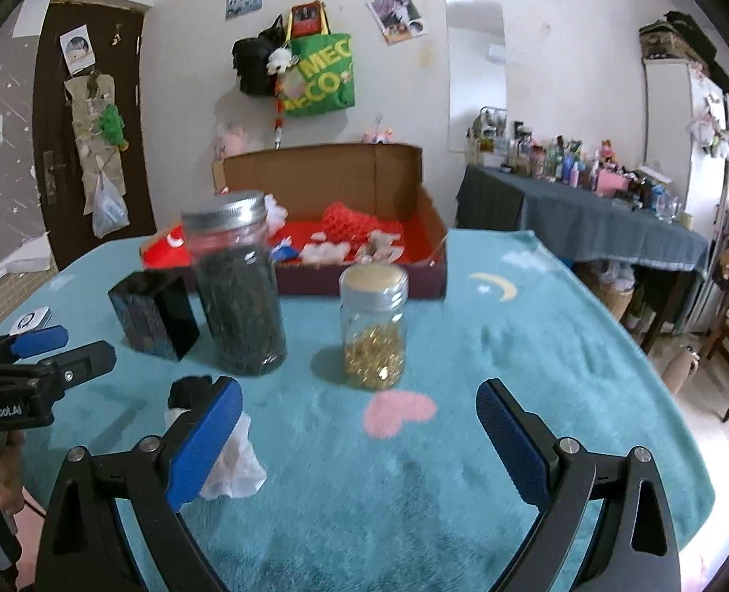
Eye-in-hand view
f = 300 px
**Question:** Is the spot at pixel (585,324) further back in the scene than the spot at pixel (351,85)?
**Answer:** no

**Question:** Tell me how far into the scene the spot at pixel (524,290) sits, measured from the camera. Use metres.
**Answer:** 0.319 metres

**Question:** Range to the spot at pixel (191,397)? Use metres.
**Answer:** 0.151 metres

**Question:** Where along the depth axis is the spot at pixel (533,112), counting from the camera? Use metres.
**Answer:** 1.117 metres

**Question:** farther from camera: the spot at pixel (319,164) or the spot at pixel (302,300)?
**Answer:** the spot at pixel (319,164)

